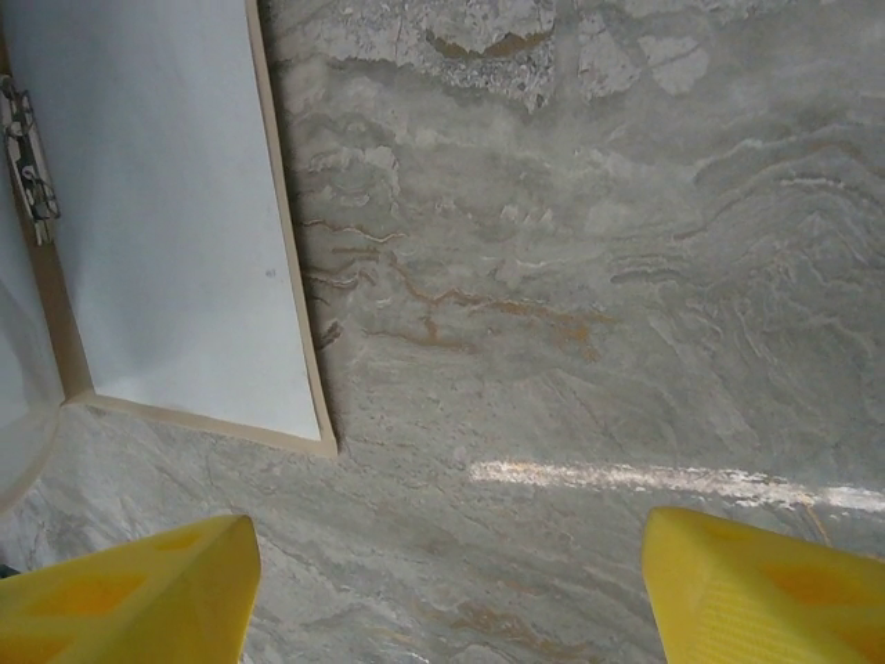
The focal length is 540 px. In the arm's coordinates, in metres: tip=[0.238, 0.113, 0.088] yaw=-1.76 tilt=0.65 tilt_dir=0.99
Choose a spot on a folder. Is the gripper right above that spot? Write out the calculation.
Folder: pixel (297, 346)
Spot straight below the gripper: (599, 409)
Error right in the image ~ -0.125 m
Error up in the image ~ 0.005 m
Image right, in the arm's axes = (cos(yaw), sin(yaw)) = (cos(-1.76), sin(-1.76)) = (-0.188, -0.982)
Image up, in the arm's axes = (-sin(yaw), cos(yaw)) = (0.982, -0.188)
Move = error right * image right + error up * image up = -0.125 * (-0.188, -0.982) + 0.005 * (0.982, -0.188) = (0.028, 0.122) m
Target = tip + move = (0.238, 0.113) + (0.028, 0.122) = (0.266, 0.235) m
Length of the move = sqrt(0.028**2 + 0.122**2) = 0.125 m
Lined up (within 0.02 m)? 0.125 >= 0.02, so no
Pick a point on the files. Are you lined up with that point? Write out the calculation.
Files: pixel (152, 208)
Spot straight below the gripper: (599, 409)
Error right in the image ~ -0.218 m
Error up in the image ~ 0.062 m
Image right, in the arm's axes = (cos(yaw), sin(yaw)) = (cos(-1.76), sin(-1.76)) = (-0.188, -0.982)
Image up, in the arm's axes = (-sin(yaw), cos(yaw)) = (0.982, -0.188)
Move = error right * image right + error up * image up = -0.218 * (-0.188, -0.982) + 0.062 * (0.982, -0.188) = (0.102, 0.202) m
Target = tip + move = (0.238, 0.113) + (0.102, 0.202) = (0.340, 0.315) m
Length of the move = sqrt(0.102**2 + 0.202**2) = 0.226 m
Lined up (within 0.02 m)? 0.226 >= 0.02, so no
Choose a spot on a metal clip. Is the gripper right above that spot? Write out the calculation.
Metal clip: pixel (28, 152)
Spot straight below the gripper: (599, 409)
Error right in the image ~ -0.327 m
Error up in the image ~ 0.096 m
Image right, in the arm's axes = (cos(yaw), sin(yaw)) = (cos(-1.76), sin(-1.76)) = (-0.188, -0.982)
Image up, in the arm's axes = (-sin(yaw), cos(yaw)) = (0.982, -0.188)
Move = error right * image right + error up * image up = -0.327 * (-0.188, -0.982) + 0.096 * (0.982, -0.188) = (0.156, 0.303) m
Target = tip + move = (0.238, 0.113) + (0.156, 0.303) = (0.394, 0.416) m
Length of the move = sqrt(0.156**2 + 0.303**2) = 0.341 m
Lined up (within 0.02 m)? 0.341 >= 0.02, so no
